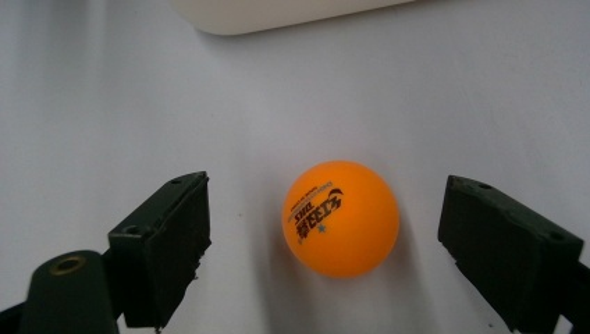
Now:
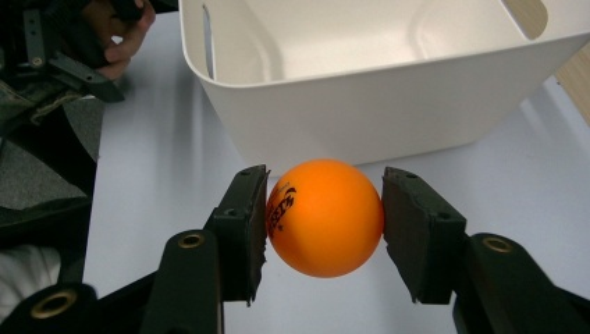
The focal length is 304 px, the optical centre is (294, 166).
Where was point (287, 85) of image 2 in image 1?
out of view
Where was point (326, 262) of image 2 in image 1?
moved
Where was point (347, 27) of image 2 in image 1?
out of view
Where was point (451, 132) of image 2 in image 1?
out of view
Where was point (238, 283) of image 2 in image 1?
on the gripper
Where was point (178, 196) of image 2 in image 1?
[61, 87]
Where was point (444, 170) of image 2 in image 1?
[554, 19]
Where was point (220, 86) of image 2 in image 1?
out of view
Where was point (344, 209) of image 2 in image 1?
moved
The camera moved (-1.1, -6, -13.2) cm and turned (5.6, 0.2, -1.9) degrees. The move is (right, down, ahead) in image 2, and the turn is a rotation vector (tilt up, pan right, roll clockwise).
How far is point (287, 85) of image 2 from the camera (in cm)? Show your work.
In image 1: out of view, so can't triangulate
Depth by eye ~ 16.3 cm
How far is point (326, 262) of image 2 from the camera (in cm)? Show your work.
In image 1: it moved, so can't triangulate
Depth by eye ~ 8.3 cm
